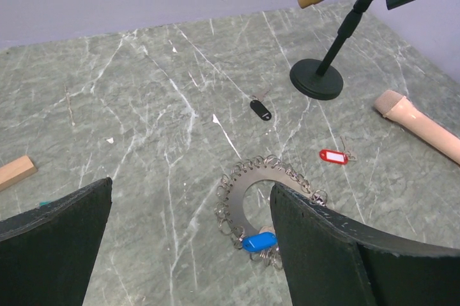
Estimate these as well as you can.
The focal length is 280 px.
If you trim the photo inward from its right edge, which gets cut off first, the red-tagged key at column 333, row 156 or the blue key at column 260, row 241? Format: JSON
Answer: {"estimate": "the red-tagged key"}
Turning the picture a quarter turn counterclockwise, is the blue key at column 260, row 241 then above or below the red-tagged key at column 333, row 156? Format: JSON
Answer: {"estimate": "below"}
